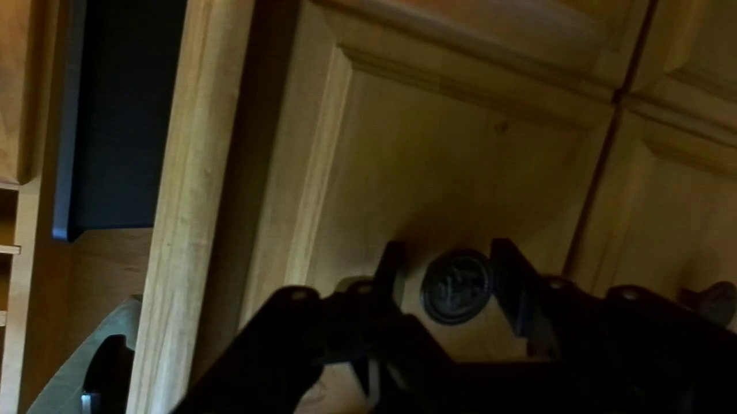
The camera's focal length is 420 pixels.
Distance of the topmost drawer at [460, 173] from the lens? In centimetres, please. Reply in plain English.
I'd say 16.7 cm.
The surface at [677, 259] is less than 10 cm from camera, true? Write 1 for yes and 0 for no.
0
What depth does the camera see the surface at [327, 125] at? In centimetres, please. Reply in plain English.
14.6 cm or so.
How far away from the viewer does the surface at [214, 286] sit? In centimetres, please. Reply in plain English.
Somewhere near 14.7 cm.
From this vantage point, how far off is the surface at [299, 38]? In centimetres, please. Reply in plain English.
Estimated at 13.9 cm.
